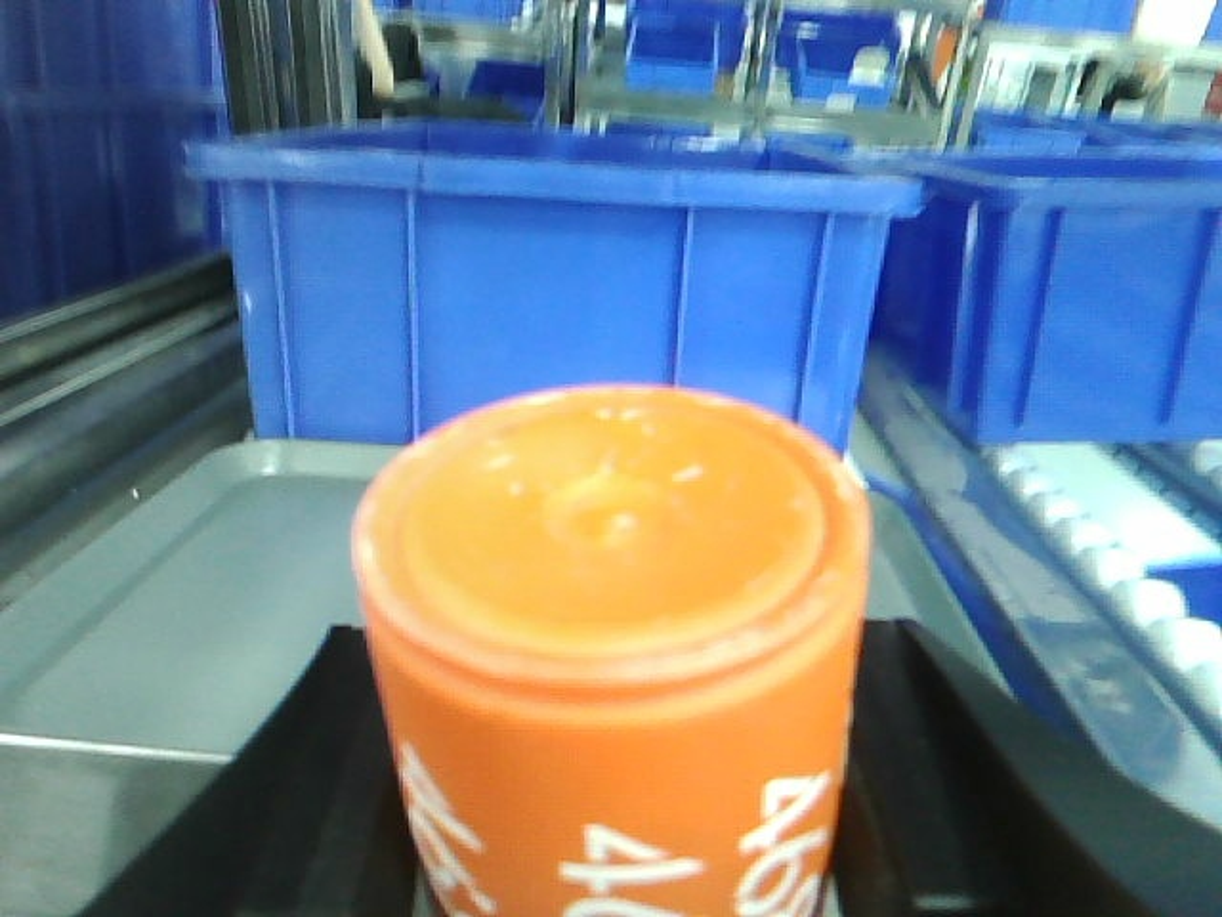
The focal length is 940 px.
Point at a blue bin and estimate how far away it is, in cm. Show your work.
Position in the image: (434, 272)
Edge pixels: (240, 282), (876, 287)
Size in pixels = √((876 - 240)² + (287 - 282)²) = 636 px
Actual size ≈ 32.5 cm
Depth = focal length × actual size / size in pixels = 940 × 32.5 / 636 = 48.0 cm
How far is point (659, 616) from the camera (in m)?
0.069
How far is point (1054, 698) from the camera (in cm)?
33.4
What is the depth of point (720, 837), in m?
0.068
